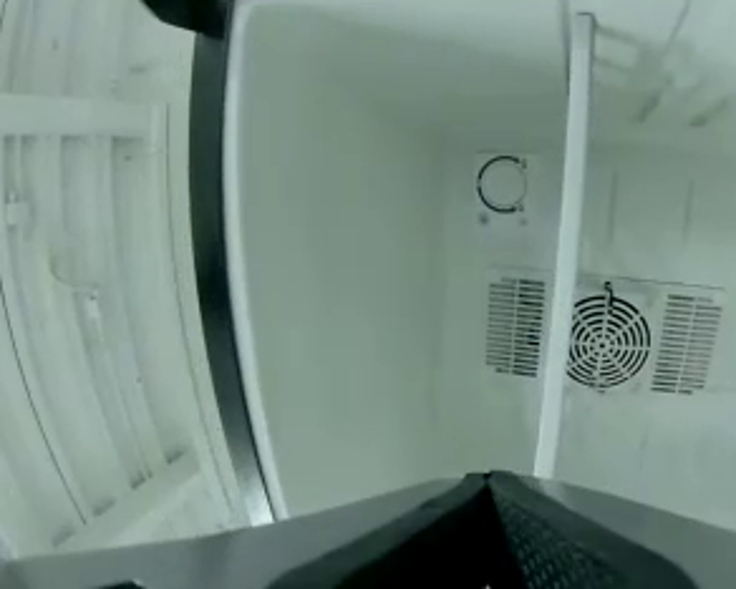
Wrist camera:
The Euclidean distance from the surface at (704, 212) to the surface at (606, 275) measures 9 centimetres.
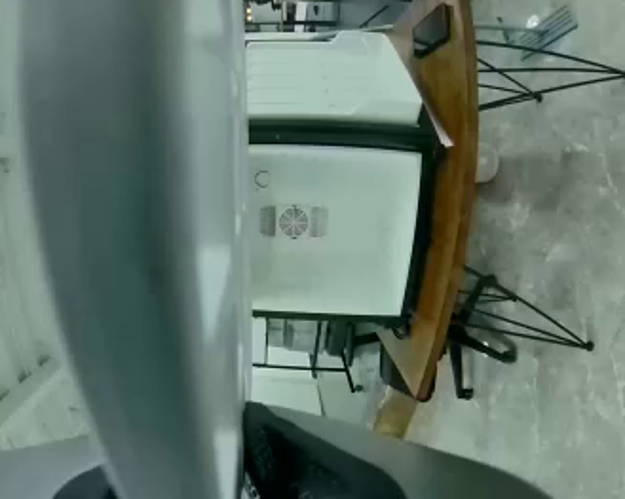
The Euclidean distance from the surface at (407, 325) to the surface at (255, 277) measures 45 centimetres.
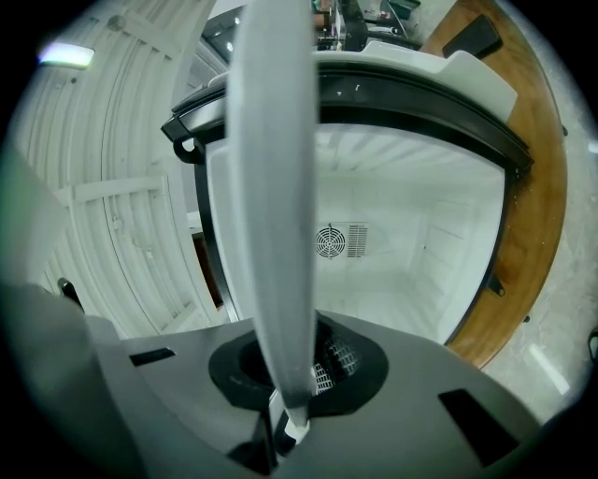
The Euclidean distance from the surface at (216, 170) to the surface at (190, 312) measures 221 centimetres.
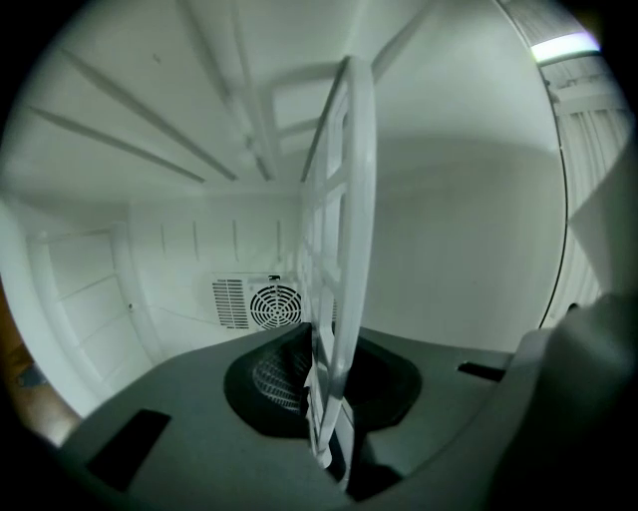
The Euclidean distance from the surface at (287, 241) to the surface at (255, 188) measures 8 centimetres.
